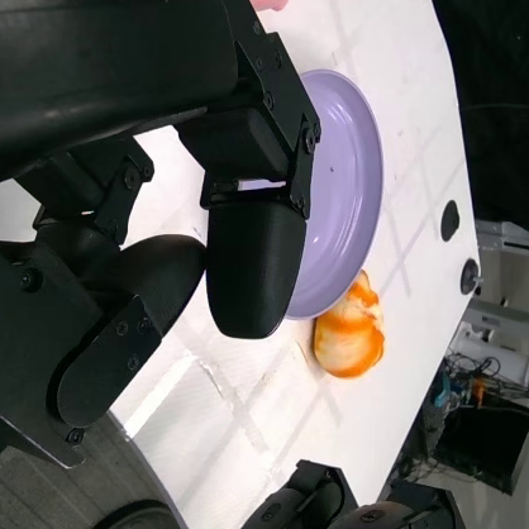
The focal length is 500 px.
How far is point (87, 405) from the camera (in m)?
0.096
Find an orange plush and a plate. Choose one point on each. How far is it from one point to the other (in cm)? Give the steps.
Orange plush: at (351, 332), depth ≈ 44.6 cm
Plate: at (346, 194), depth ≈ 46.6 cm
Offset in the image plane ≈ 12.4 cm
Depth offset = 46.6 - 44.6 = 2.0 cm
Straight-line distance = √(offset in the image plane² + depth offset²) = √(12.4² + 2.0²) = 12.6 cm
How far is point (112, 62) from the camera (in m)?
0.074
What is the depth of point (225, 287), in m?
0.127
